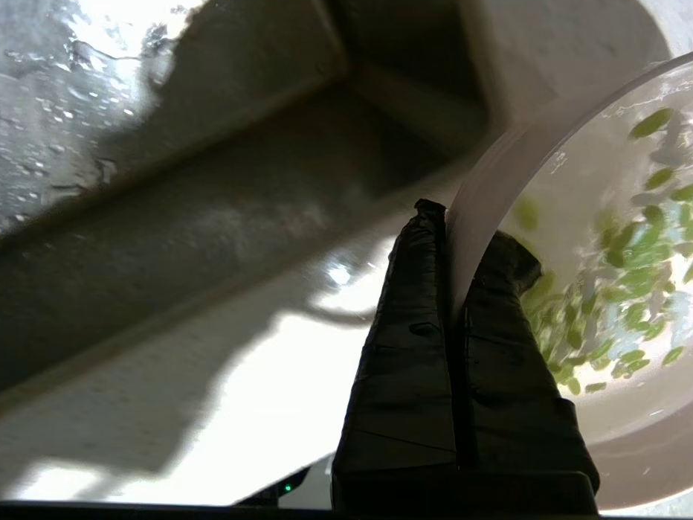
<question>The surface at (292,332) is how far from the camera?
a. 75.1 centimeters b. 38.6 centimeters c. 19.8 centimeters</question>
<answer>c</answer>
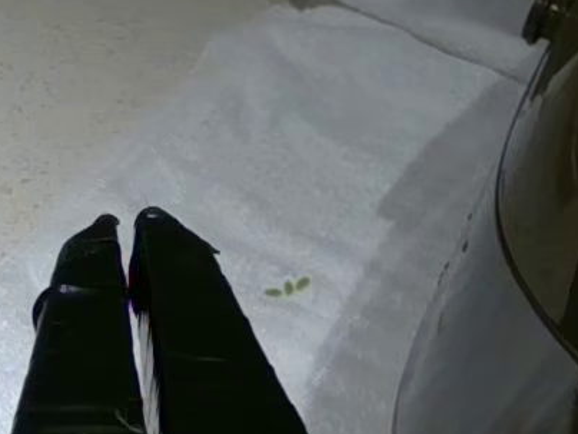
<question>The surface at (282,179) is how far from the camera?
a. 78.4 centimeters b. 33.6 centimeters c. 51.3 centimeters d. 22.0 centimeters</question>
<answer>c</answer>
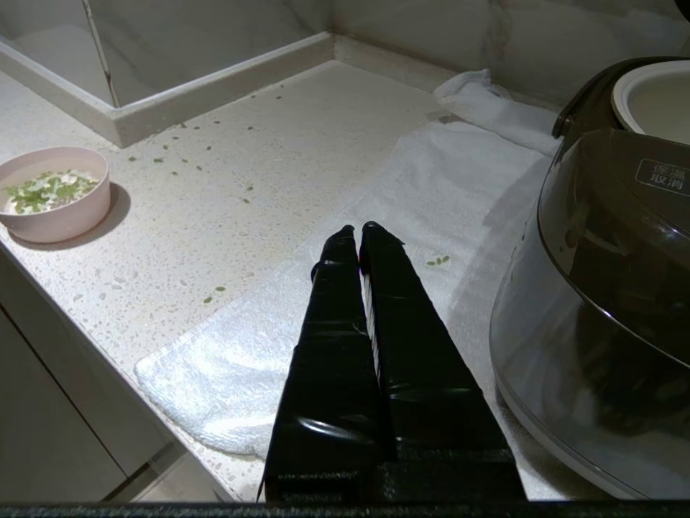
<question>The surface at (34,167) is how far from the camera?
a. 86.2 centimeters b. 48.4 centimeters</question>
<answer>b</answer>
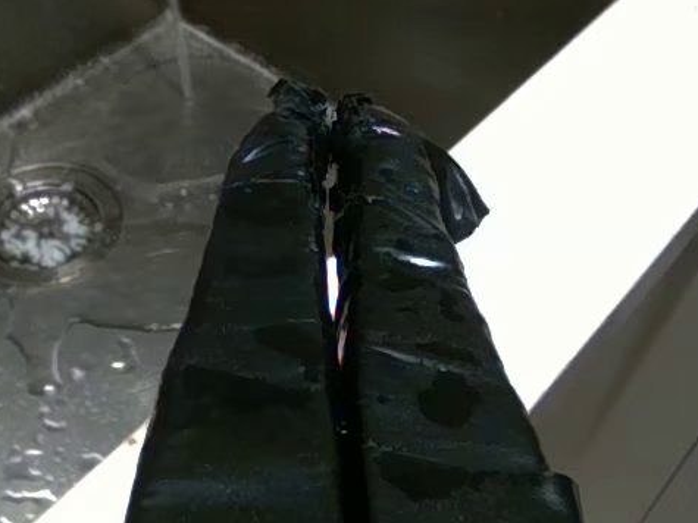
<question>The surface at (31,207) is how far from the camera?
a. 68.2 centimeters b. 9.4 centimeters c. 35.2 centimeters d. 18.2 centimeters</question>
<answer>a</answer>
